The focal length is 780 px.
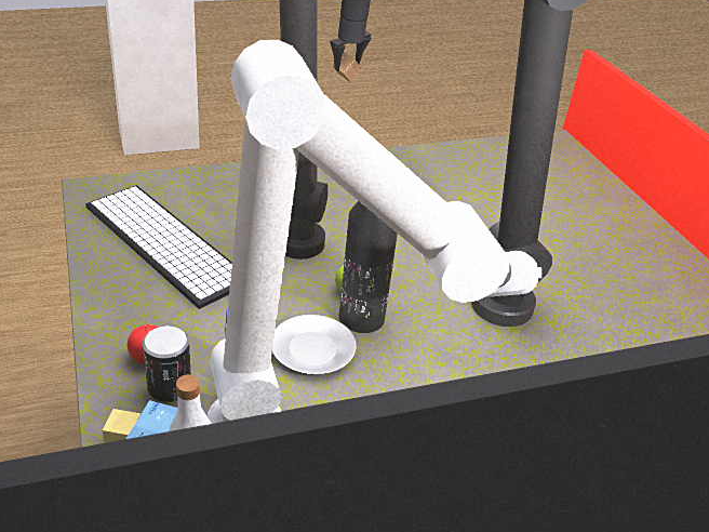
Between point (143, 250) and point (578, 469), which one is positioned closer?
point (578, 469)

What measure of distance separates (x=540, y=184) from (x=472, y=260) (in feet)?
1.38

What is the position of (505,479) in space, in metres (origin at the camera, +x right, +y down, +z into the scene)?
(0.116, 0.165, 0.613)

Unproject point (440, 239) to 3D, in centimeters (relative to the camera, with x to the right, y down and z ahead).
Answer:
(10.7, -3.3, 98.5)

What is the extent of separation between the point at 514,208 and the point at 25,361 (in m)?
1.85

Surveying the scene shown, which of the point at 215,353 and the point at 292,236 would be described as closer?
the point at 215,353

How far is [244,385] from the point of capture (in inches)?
44.01

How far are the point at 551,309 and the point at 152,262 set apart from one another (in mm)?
798

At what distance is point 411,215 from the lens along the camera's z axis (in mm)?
964

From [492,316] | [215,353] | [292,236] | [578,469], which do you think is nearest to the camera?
[578,469]

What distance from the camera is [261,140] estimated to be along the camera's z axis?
0.88 metres

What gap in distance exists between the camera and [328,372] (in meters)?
1.35

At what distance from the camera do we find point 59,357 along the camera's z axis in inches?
101.65

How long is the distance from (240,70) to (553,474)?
55.5 centimetres

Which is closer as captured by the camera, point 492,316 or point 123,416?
point 123,416

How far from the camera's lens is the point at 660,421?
2.072 feet

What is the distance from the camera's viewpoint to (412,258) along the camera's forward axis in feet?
5.45

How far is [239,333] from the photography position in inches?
42.69

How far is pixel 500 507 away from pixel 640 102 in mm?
1491

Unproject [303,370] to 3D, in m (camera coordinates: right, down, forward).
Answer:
(-0.089, 0.180, 1.353)

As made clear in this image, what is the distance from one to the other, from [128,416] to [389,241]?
0.52 metres

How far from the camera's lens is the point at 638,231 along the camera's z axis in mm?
1817

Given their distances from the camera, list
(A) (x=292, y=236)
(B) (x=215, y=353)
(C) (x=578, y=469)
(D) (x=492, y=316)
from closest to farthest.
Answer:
(C) (x=578, y=469) < (B) (x=215, y=353) < (D) (x=492, y=316) < (A) (x=292, y=236)
